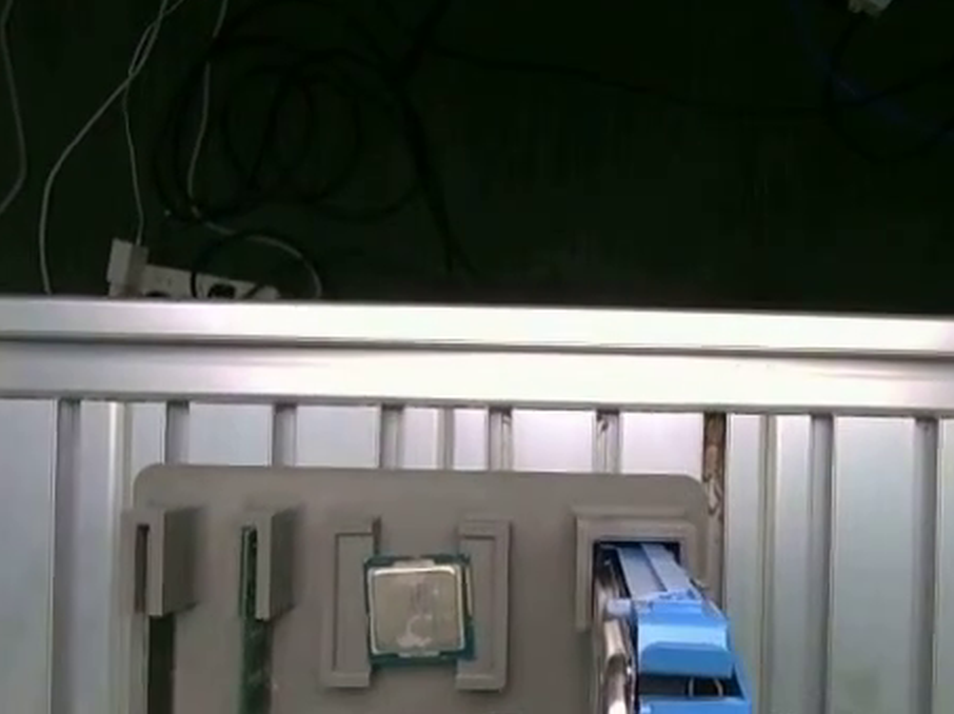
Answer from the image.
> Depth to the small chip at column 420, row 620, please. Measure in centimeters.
29
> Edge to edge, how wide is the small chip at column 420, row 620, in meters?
0.03
